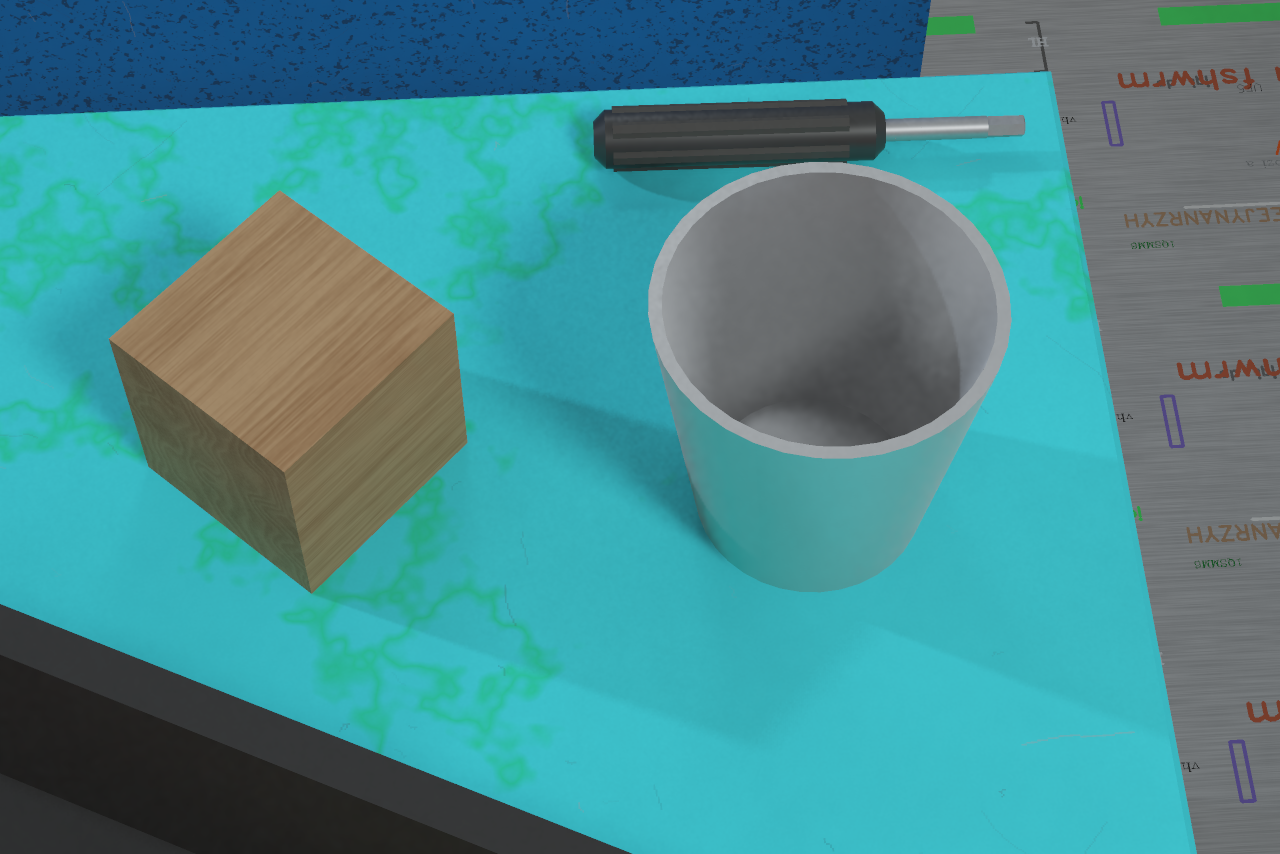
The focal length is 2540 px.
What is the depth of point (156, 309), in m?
0.58
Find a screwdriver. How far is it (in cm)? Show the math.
Pixel: (769, 133)
Edge pixels: (594, 139), (1025, 125)
Size in the image = √((1025 - 594)² + (139 - 125)²) = 431 px
Physical size ≈ 11.4 cm
Distance from the camera = focal length · physical size / size in the image = 2540 · 11.4 / 431 = 67.2 cm
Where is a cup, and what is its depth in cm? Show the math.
Pixel: (823, 360)
Edge pixels: (711, 540), (899, 176)
Size in the image = √((899 - 711)² + (540 - 176)²) = 410 px
Physical size ≈ 9.9 cm
Distance from the camera = focal length · physical size / size in the image = 2540 · 9.9 / 410 = 61.3 cm
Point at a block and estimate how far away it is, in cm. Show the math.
Pixel: (294, 388)
Edge pixels: (186, 272), (407, 500)
Size in the image = √((407 - 186)² + (500 - 272)²) = 318 px
Physical size ≈ 7.8 cm
Distance from the camera = focal length · physical size / size in the image = 2540 · 7.8 / 318 = 62.3 cm
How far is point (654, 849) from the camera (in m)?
0.57
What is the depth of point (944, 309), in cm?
58.5
